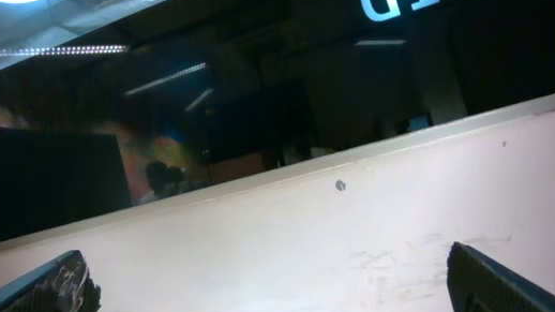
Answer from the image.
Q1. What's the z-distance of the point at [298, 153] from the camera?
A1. 69.2 cm, roughly.

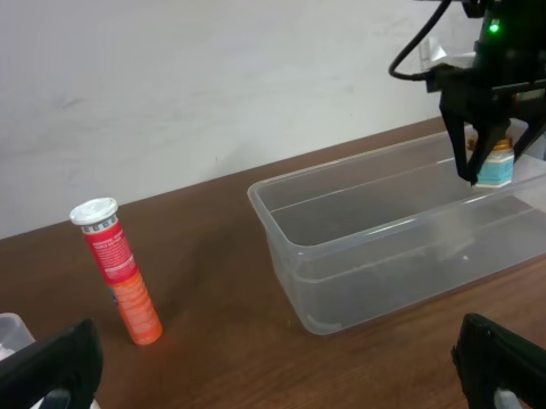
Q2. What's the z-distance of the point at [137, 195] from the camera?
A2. 63.1 cm, roughly.

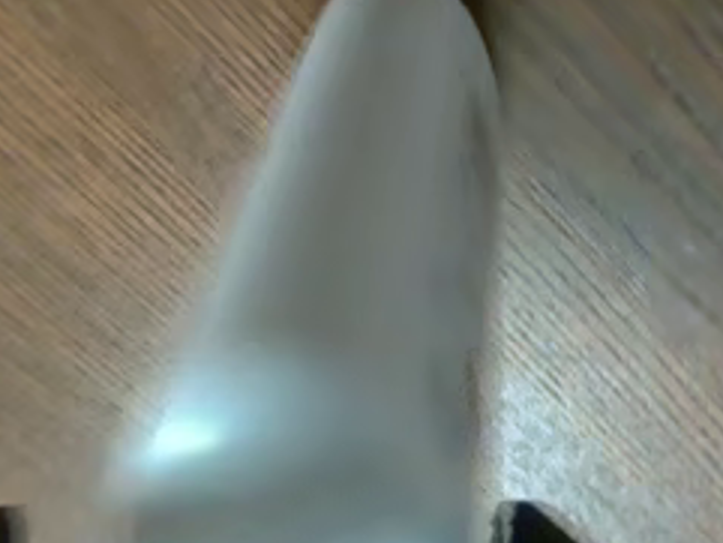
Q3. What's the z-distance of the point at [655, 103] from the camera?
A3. 16.1 cm, roughly.

